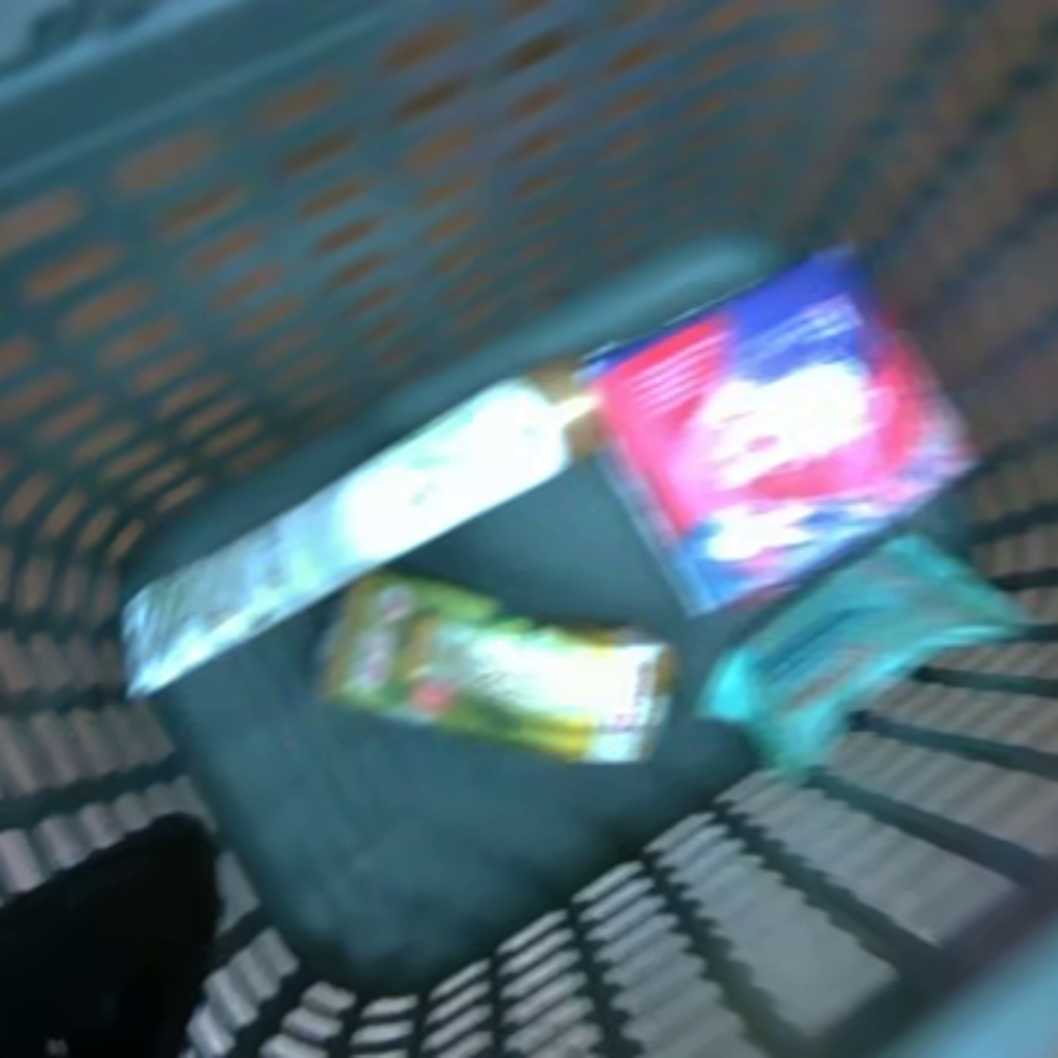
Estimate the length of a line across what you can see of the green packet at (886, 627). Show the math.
Actual size ≈ 12.4 cm
Opposite edges: (739, 725), (972, 571)
Size in the image = √((972 - 739)² + (725 - 571)²) = 279 px
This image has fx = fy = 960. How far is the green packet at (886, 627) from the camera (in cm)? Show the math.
Depth = focal length × actual size / size in the image = 960 × 12.4 / 279 = 42.7 cm
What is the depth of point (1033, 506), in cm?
40.4
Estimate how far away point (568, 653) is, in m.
0.401
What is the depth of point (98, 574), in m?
0.392
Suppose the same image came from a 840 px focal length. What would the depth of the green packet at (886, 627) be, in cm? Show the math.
Depth = focal length × actual size / size in the image = 840 × 12.4 / 279 = 37.3 cm
